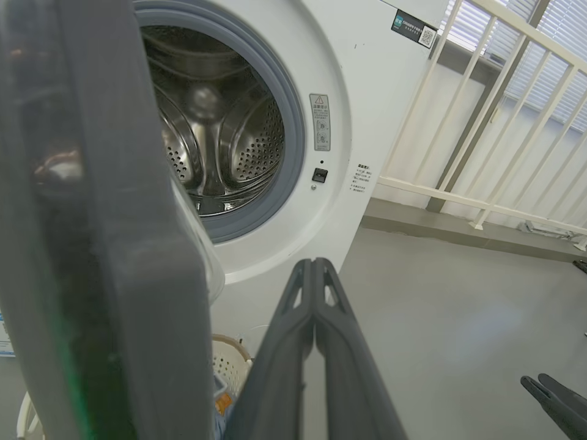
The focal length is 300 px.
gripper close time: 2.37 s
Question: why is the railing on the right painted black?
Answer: It isn't black, the railing on the right is white.

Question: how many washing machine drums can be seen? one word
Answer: One

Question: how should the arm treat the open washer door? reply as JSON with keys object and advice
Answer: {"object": "washing machine door", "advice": "Push it gently along its hinge arc and don't force it or knock it with the gripper."}

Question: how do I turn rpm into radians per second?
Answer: Multiply the rpm by 2π and divide by 60, so 1 rpm is about 0.105 rad/s.

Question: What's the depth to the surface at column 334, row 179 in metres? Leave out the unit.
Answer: 0.453

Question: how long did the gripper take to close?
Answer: The gripper took 2.37 s to close.

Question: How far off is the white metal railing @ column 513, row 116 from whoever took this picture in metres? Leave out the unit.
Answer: 1.230

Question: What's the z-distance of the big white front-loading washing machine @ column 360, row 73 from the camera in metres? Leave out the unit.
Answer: 0.371

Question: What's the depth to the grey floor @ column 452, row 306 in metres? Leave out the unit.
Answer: 0.997

